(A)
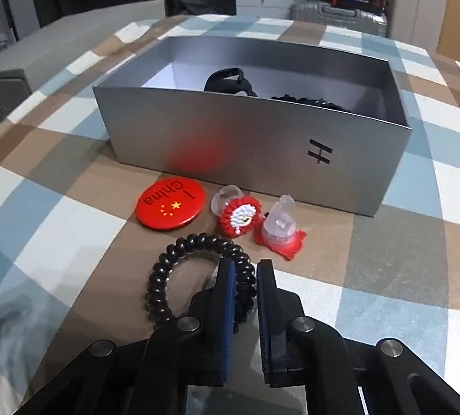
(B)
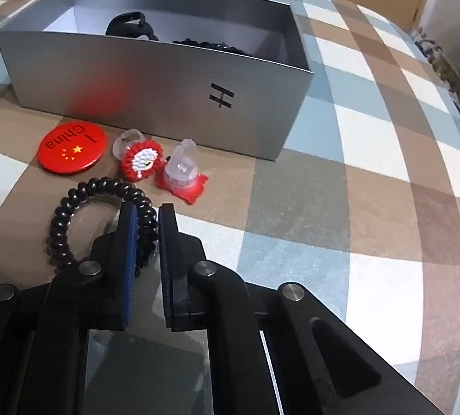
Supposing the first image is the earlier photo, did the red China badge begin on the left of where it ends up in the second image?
no
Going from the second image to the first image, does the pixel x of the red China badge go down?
no
